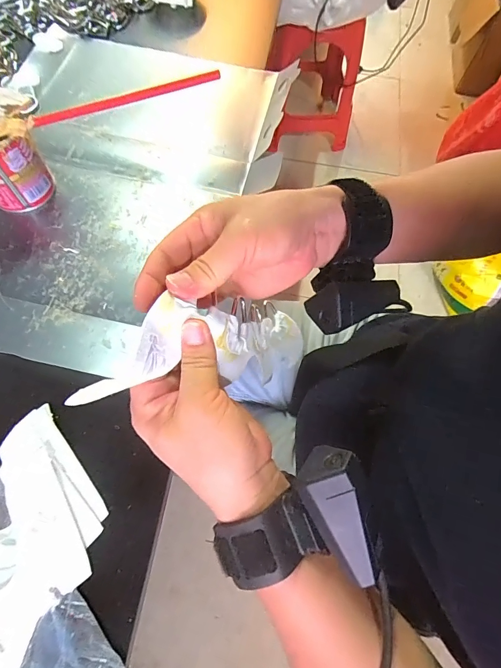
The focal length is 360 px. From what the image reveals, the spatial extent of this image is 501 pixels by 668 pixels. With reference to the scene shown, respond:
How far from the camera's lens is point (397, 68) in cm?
172.4

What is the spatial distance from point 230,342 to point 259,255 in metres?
0.06

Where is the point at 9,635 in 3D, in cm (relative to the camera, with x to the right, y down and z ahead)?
(-15.3, 19.1, 22.8)

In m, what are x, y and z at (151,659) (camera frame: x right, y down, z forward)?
(-0.211, 0.695, 0.765)

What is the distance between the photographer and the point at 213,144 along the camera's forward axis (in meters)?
0.41

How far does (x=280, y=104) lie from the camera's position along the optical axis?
0.45m

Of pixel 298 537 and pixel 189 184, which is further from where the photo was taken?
pixel 189 184

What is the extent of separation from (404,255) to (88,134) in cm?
37.2

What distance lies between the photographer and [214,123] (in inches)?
16.74

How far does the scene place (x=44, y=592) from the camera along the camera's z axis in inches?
9.38

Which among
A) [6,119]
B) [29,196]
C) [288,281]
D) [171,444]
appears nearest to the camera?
[171,444]

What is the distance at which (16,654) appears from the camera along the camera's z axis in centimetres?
22.7

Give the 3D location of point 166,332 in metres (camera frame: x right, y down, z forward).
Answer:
(-0.047, -0.001, 0.203)

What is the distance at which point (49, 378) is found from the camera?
0.29m

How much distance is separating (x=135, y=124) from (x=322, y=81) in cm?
147.0

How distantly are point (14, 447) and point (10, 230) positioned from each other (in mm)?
216

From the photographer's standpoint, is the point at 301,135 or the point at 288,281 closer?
the point at 288,281

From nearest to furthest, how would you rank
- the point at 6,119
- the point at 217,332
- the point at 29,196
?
the point at 217,332
the point at 6,119
the point at 29,196

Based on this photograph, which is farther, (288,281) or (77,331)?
(77,331)

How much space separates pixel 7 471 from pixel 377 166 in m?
1.60

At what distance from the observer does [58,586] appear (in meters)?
0.24

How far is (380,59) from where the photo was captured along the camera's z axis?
1714 mm
